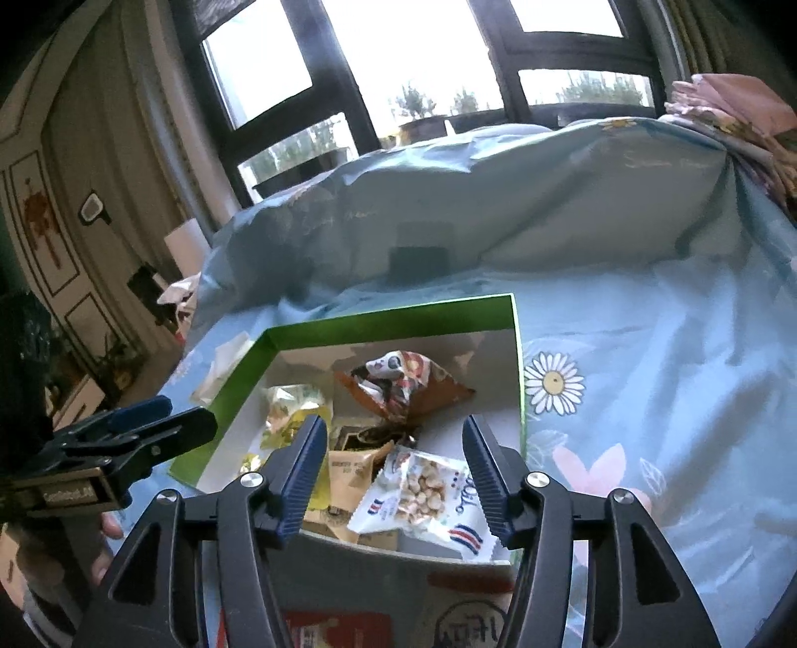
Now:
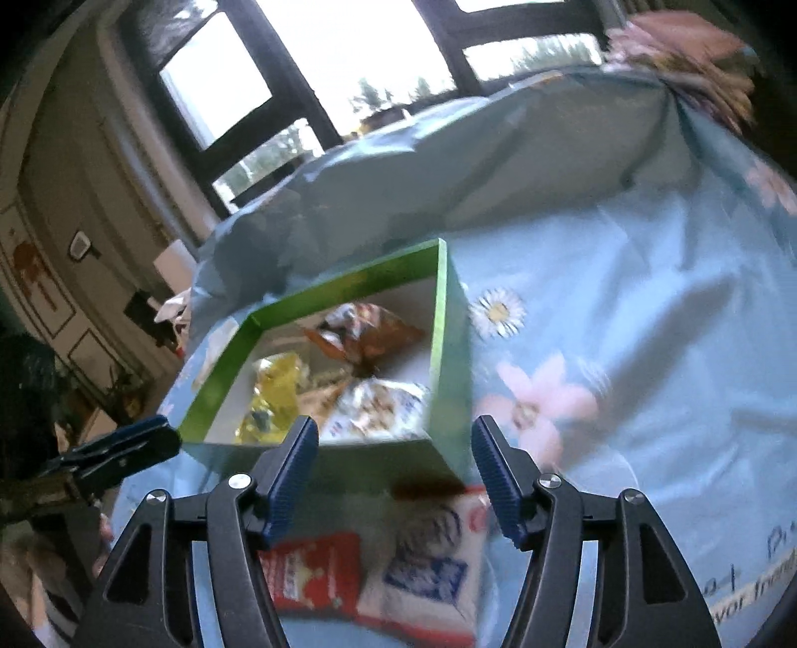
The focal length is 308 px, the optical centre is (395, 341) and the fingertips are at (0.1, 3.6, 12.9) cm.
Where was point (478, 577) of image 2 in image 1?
out of view
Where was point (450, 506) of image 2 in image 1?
[498, 604]
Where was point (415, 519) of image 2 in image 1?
[456, 611]
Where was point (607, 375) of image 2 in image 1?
[664, 480]
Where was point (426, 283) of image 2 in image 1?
[482, 336]
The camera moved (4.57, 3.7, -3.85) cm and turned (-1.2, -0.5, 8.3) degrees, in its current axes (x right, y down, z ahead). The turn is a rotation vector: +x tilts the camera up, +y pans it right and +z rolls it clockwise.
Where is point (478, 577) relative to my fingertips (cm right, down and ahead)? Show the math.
Same point in image 1: out of view, so can't triangulate
Depth by eye ~ 11.4 cm
Right of the camera ~ 4.1 cm
Down from the camera ~ 11.6 cm
Offset = (right, down, depth) - fingertips = (4.1, 11.6, 11.4) - (0.1, 3.6, 12.9) = (4.0, 8.0, -1.5) cm
Would closing now pinch that exact spot? no
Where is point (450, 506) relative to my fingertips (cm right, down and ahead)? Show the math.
Same point in image 1: (498, 604)
Lens distortion: too large to triangulate
Depth by eye ~ 15.6 cm
Right of the camera ~ 3.1 cm
Down from the camera ~ 9.4 cm
Offset = (right, down, depth) - fingertips = (3.1, 9.4, 15.6) - (0.1, 3.6, 12.9) = (3.0, 5.8, 2.7) cm
Would closing now pinch that exact spot? no
